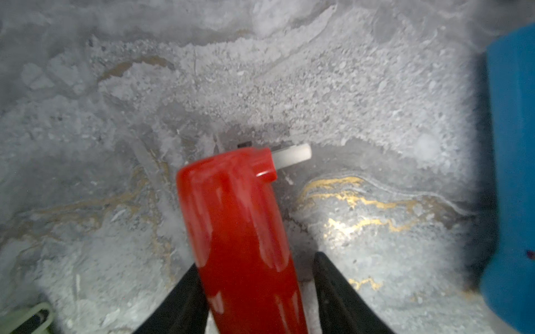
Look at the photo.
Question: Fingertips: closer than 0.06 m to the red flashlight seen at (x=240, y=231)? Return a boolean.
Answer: True

